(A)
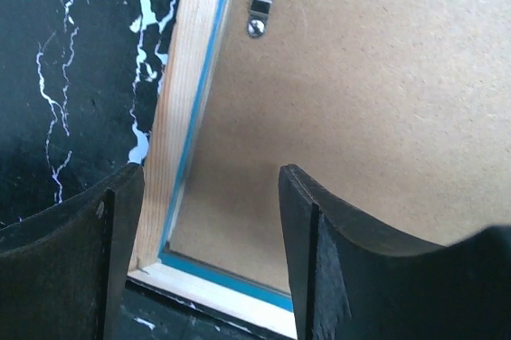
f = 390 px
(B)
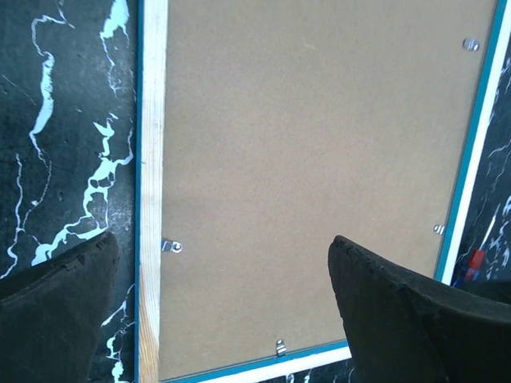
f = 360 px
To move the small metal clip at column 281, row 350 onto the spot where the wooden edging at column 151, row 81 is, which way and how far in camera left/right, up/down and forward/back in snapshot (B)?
left: 0.096 m, up: 0.210 m, back: 0.109 m
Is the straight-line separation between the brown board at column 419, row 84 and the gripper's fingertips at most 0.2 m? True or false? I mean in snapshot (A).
true
